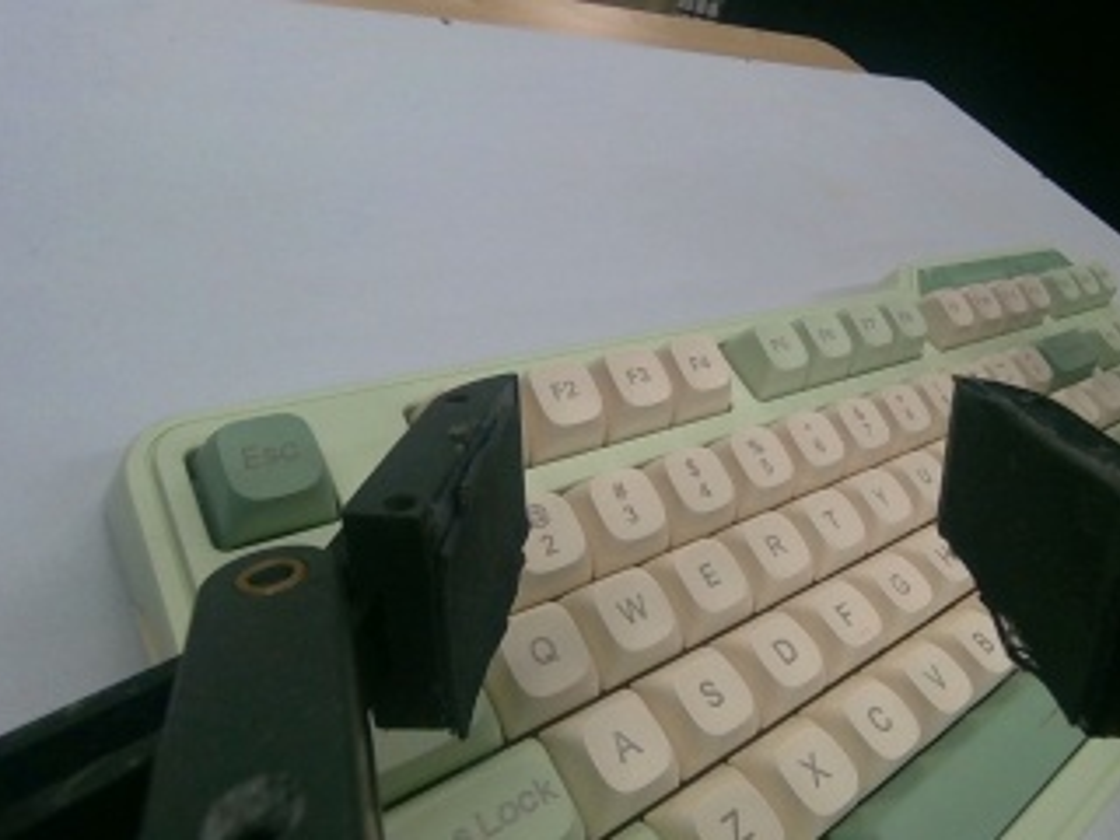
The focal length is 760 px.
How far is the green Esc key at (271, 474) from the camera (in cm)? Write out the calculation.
Physical span ≈ 2.0 cm
Endpoints: (196, 496), (324, 459)
Span in pixels = sqrt((324 - 196)^2 + (496 - 459)^2) = 133 px
Distance = focal length * physical span / span in pixels = 760 * 2.0 / 133 = 11.4 cm
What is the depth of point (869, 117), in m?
0.48
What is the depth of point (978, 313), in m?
0.25
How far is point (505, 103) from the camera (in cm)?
31.4
